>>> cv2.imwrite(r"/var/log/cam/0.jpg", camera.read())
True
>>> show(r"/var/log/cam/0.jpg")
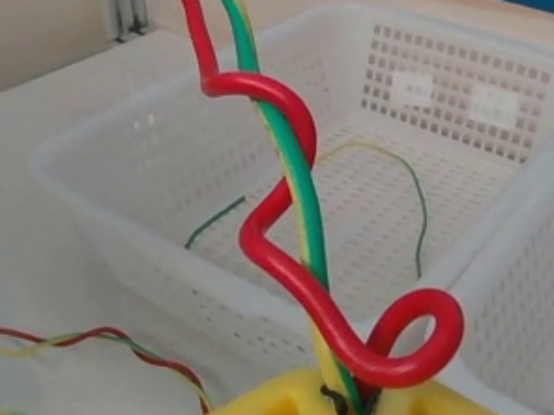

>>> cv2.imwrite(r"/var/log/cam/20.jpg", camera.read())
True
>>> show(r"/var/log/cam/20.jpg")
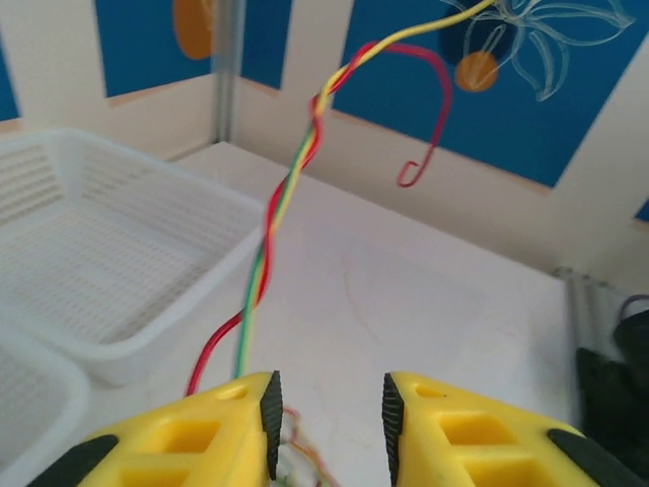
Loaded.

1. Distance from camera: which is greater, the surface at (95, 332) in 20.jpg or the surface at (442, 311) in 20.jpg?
the surface at (442, 311) in 20.jpg
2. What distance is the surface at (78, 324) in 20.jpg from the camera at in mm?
411 mm
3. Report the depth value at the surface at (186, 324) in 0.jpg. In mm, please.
479 mm
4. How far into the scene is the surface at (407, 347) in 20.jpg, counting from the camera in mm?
484 mm
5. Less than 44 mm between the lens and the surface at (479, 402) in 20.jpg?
no
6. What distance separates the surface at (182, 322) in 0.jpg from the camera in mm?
481 mm
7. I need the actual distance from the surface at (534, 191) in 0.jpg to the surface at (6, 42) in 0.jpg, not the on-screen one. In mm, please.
631 mm
